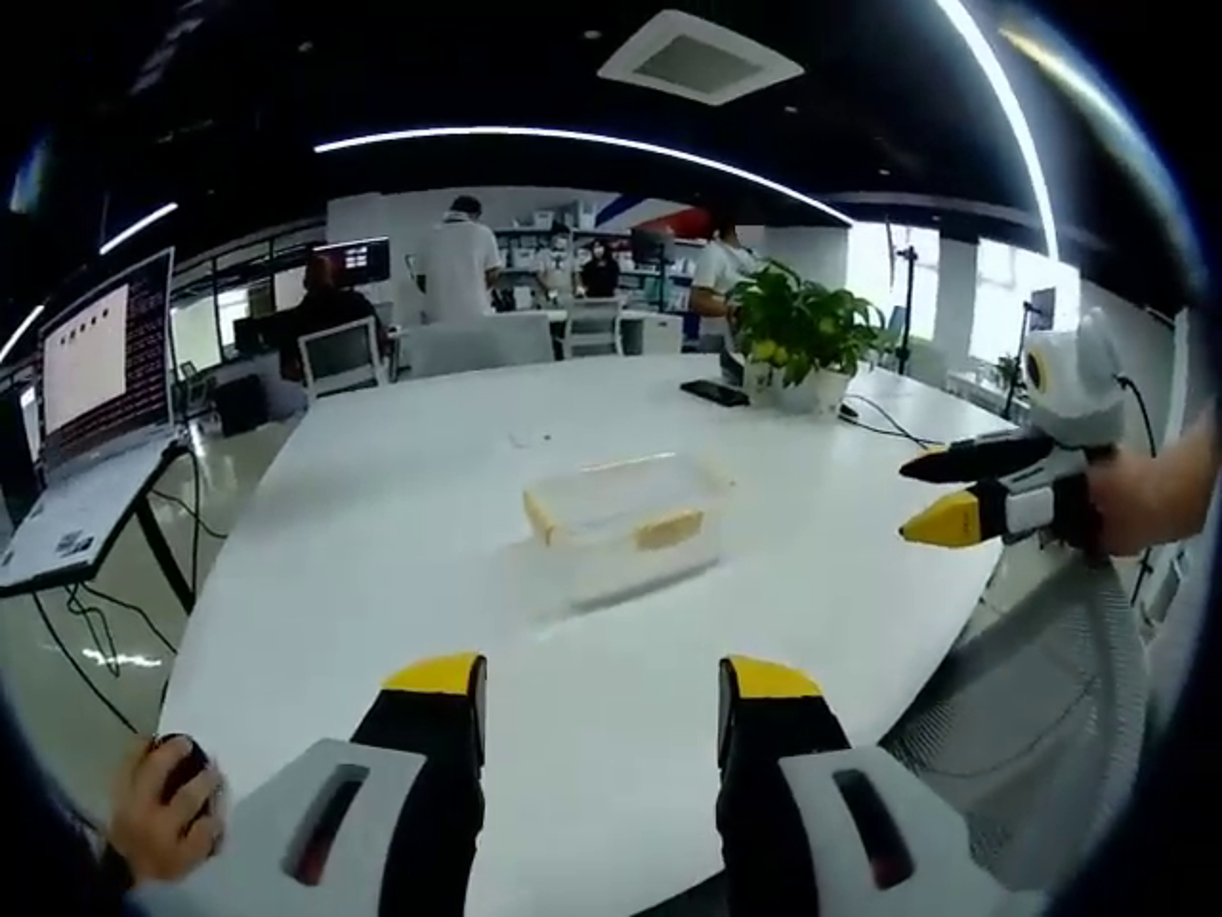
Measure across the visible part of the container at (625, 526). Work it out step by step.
Physical span ≈ 15.2 cm
Opposite edges: (544, 548), (723, 505)
Apparent span = √((723 − 544)² + (548 − 505)²) = 184 px
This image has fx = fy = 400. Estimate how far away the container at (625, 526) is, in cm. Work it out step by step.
Distance = focal length × physical span / apparent span = 400 × 15.2 / 184 = 33.0 cm
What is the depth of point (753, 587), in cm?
33.4
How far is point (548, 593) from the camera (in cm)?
33.1
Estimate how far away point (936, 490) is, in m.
0.500
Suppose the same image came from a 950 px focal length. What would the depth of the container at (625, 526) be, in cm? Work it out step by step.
Distance = focal length × physical span / apparent span = 950 × 15.2 / 184 = 78.5 cm
